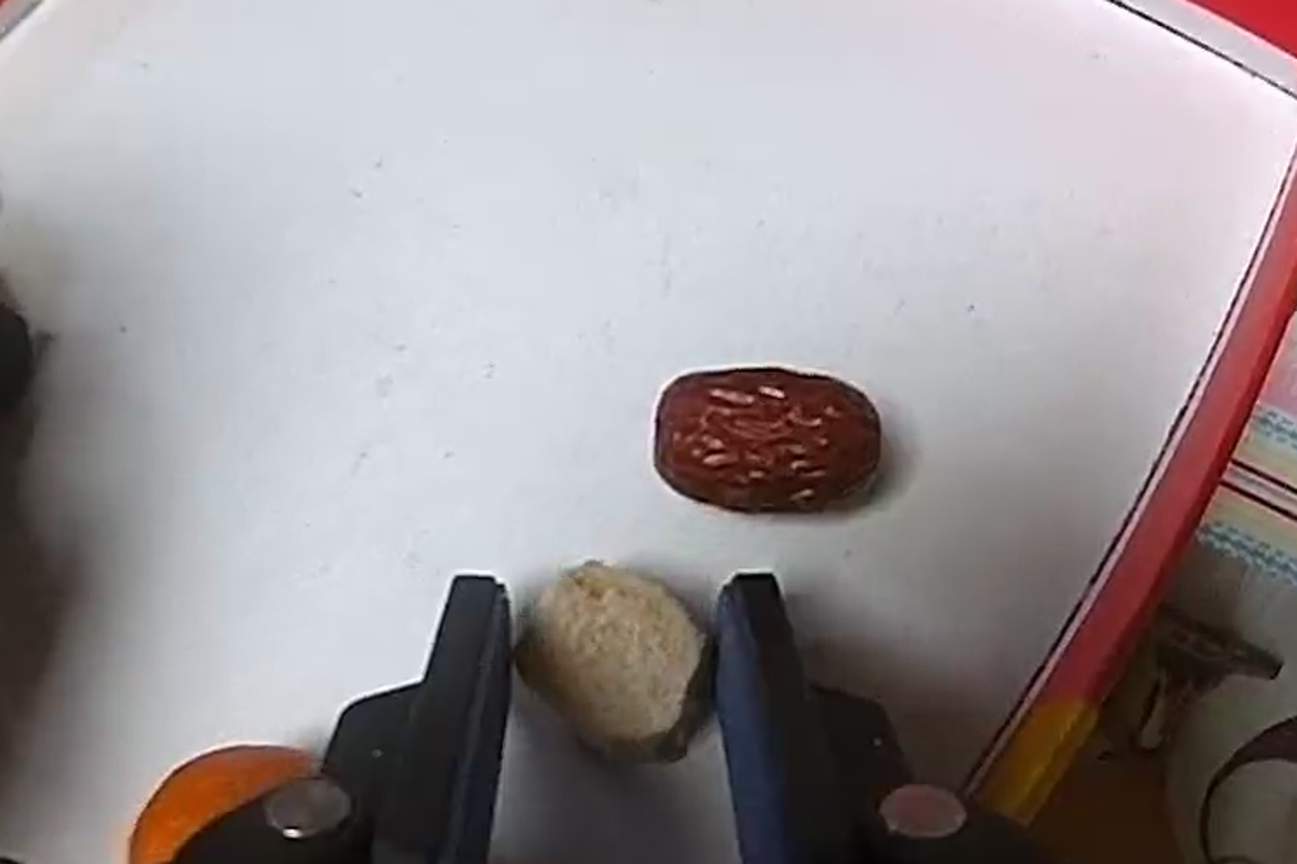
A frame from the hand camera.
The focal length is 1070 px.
Question: After rotating the image 180 degrees, would the red date be shown lower than the rounder beige chunk?
[1] yes [2] no
Answer: 1

Question: If the photo were rotated 90 degrees clockwise, which would be further left: the red date or the rounder beige chunk?
[1] the red date [2] the rounder beige chunk
Answer: 2

